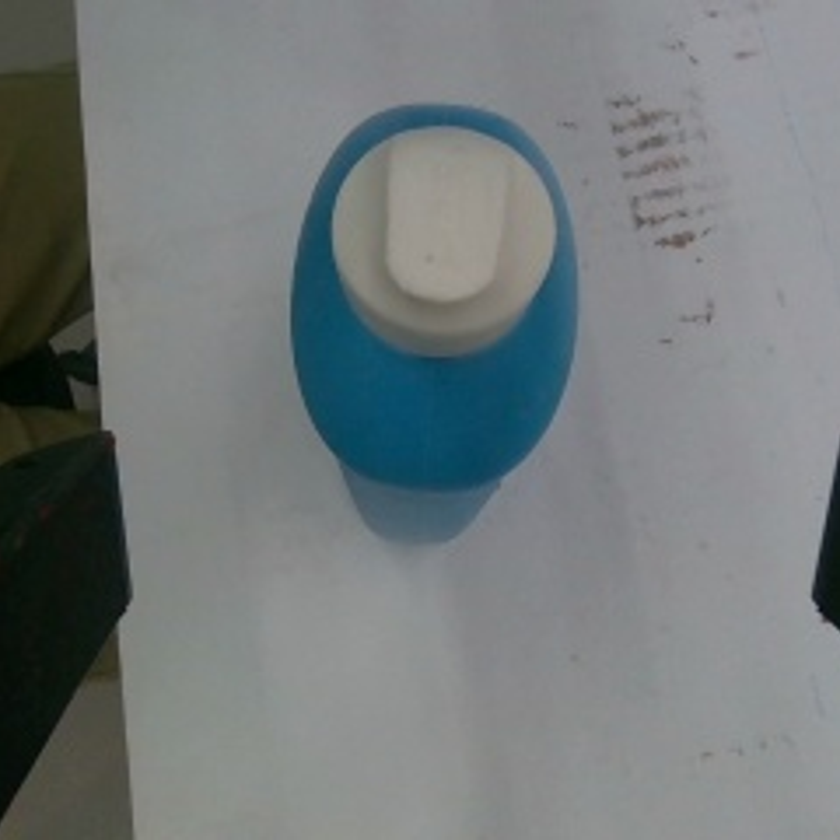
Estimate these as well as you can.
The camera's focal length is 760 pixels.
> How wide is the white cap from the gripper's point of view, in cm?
3 cm
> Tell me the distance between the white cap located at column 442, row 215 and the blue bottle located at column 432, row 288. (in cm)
1 cm
